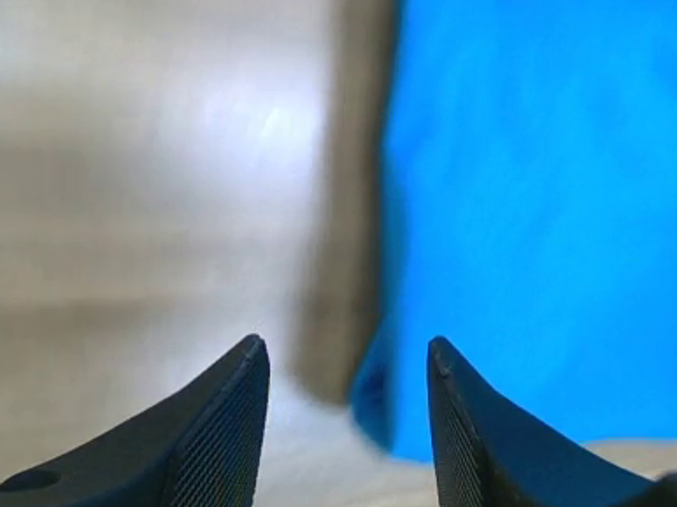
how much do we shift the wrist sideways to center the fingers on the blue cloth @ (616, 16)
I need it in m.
It's 0.094 metres right.

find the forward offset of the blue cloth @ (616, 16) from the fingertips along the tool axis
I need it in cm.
The blue cloth @ (616, 16): 14.4 centimetres.

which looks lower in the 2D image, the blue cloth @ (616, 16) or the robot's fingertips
In the 2D image, the robot's fingertips appear lower than the blue cloth @ (616, 16).

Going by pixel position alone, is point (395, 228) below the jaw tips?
No.

